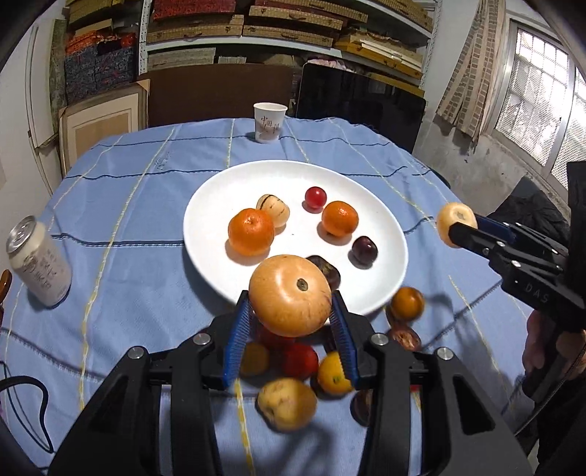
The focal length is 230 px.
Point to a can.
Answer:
(39,266)

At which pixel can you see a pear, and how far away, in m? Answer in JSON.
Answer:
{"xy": [291, 295], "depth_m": 0.101}

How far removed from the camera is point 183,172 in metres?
0.341

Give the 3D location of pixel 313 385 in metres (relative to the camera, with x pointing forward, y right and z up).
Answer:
(0.158, 0.020, -0.119)

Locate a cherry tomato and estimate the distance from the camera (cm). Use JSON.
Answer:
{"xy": [315, 198], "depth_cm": 29.0}

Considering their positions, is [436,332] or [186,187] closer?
[436,332]

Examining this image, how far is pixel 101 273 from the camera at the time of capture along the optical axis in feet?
0.618

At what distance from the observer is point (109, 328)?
151 millimetres

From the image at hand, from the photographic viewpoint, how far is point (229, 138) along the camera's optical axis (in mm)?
463

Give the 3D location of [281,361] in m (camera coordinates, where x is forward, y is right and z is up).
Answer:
(0.157, -0.006, -0.093)

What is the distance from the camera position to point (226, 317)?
9.3 centimetres

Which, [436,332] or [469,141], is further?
[469,141]

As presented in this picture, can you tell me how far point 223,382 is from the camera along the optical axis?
0.061 metres

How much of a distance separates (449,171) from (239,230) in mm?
1710

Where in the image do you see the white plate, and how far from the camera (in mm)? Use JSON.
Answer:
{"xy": [388, 234], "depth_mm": 269}

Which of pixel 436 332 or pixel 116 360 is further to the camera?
pixel 436 332

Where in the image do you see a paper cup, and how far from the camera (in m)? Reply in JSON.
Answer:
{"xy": [269, 122], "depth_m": 0.426}

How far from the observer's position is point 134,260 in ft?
0.690

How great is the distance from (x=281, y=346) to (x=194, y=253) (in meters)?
0.109

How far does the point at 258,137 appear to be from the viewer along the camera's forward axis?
1.504 feet

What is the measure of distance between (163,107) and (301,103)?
2.598 ft

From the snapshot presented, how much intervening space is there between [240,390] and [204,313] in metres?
0.078
